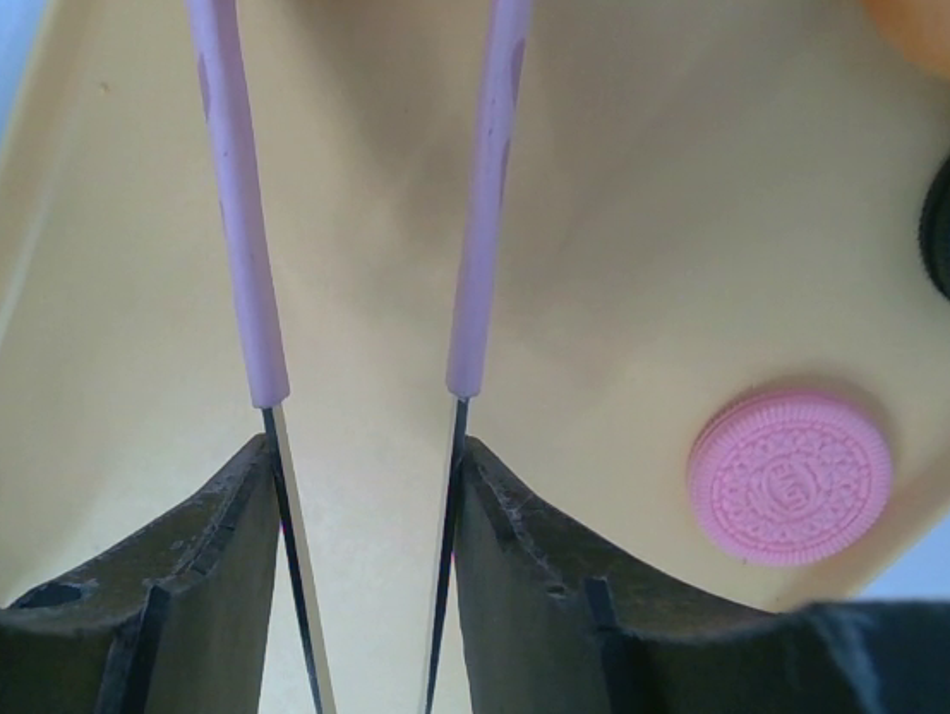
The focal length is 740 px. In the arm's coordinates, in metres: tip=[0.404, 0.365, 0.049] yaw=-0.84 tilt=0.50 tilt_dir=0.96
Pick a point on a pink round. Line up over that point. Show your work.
Pink round: pixel (789, 471)
Spot straight below the gripper: (384, 378)
Offset right in the image ~ 0.095 m
Offset up in the image ~ -0.015 m
Image right, in the arm's axes = (cos(yaw), sin(yaw)) = (cos(-0.84), sin(-0.84)) = (0.667, -0.745)
Image up, in the arm's axes = (-sin(yaw), cos(yaw)) = (0.745, 0.667)
Move = offset right * image right + offset up * image up = 0.095 * (0.667, -0.745) + (-0.015) * (0.745, 0.667) = (0.052, -0.081) m
Target = tip + move = (0.404, 0.365) + (0.052, -0.081) = (0.456, 0.284) m
Distance to move = sqrt(0.052**2 + (-0.081)**2) = 0.096 m
Lined up before the move (within 0.02 m)? 0.096 >= 0.02, so no
